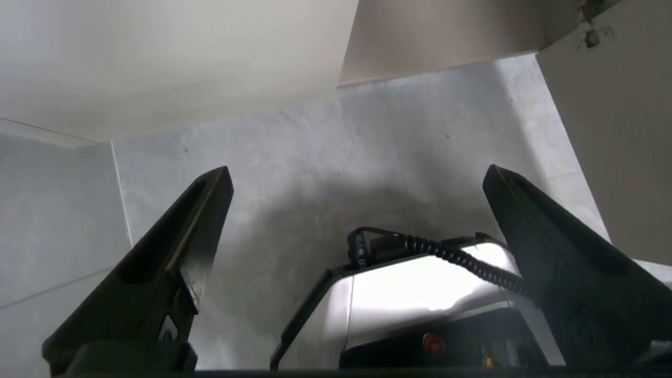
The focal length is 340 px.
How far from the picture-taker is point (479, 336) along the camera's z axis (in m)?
0.468

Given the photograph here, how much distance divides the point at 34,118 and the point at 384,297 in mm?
471

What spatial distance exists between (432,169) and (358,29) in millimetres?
307

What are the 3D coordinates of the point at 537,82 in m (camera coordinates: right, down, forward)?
(0.418, -0.231, 0.711)

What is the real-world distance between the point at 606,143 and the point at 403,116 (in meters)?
0.336

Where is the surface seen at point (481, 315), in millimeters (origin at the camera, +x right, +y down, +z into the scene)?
(200, 169, 473)

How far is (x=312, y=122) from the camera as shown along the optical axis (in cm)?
67.5

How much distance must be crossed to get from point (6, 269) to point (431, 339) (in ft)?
1.733

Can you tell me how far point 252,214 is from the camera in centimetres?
66.8

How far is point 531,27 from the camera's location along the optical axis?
56.9 cm

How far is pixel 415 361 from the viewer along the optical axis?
463mm

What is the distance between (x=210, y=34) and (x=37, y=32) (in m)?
0.118

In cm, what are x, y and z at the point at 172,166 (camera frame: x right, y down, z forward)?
(-31.0, -5.1, 64.9)

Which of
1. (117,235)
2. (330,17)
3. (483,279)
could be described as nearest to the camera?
(330,17)

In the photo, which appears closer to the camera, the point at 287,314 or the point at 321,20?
the point at 321,20

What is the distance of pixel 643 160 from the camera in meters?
0.490

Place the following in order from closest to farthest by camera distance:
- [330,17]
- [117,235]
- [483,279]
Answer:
[330,17] < [483,279] < [117,235]

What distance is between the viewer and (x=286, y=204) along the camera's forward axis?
2.209 ft

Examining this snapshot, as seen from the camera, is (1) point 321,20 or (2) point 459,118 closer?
(1) point 321,20

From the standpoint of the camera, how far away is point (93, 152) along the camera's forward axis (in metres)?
0.591

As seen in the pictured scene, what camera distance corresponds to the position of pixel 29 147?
0.455 metres

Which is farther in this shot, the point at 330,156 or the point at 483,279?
the point at 330,156

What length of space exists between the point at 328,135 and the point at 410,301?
13.99 inches
